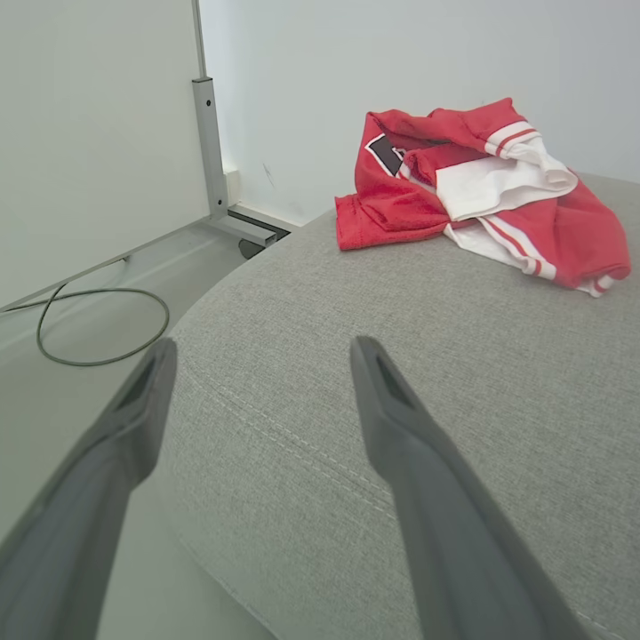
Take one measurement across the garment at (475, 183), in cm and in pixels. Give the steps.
Real size ≈ 19.0 cm
Endpoints: (358, 161), (607, 208)
Size in pixels = sqrt((607 - 358)^2 + (208 - 161)^2) = 253 px
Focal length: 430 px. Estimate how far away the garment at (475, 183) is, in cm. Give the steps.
Distance = focal length * real size / size in pixels = 430 * 19.0 / 253 = 32.3 cm
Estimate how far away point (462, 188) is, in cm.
34.0
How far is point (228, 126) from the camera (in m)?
0.993
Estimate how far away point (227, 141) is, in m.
1.014
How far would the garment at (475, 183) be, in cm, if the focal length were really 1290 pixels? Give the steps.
Distance = focal length * real size / size in pixels = 1290 * 19.0 / 253 = 96.9 cm
